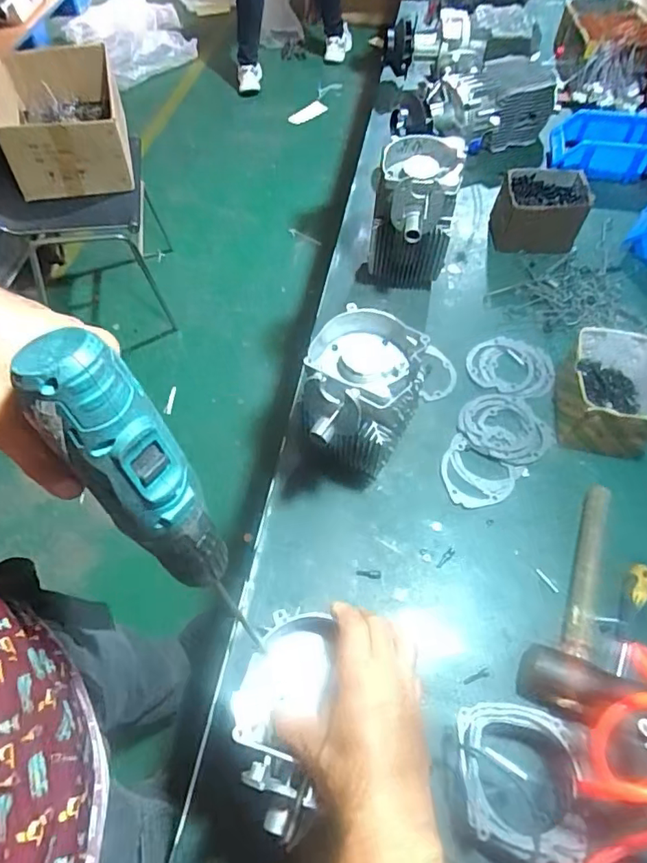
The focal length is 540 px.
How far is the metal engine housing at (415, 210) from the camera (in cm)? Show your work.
Edge pixels: (426, 134), (401, 287)
Actual size ≈ 24.5 cm
Apparent size = √((426 - 401)² + (287 - 134)²) = 155 px
Distance from the camera = focal length · actual size / apparent size = 540 · 24.5 / 155 = 85.4 cm
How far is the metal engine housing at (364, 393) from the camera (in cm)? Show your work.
Edge pixels: (396, 317), (321, 453)
Actual size ≈ 19.5 cm
Apparent size = √((396 - 321)² + (453 - 317)²) = 155 px
Distance from the camera = focal length · actual size / apparent size = 540 · 19.5 / 155 = 67.9 cm
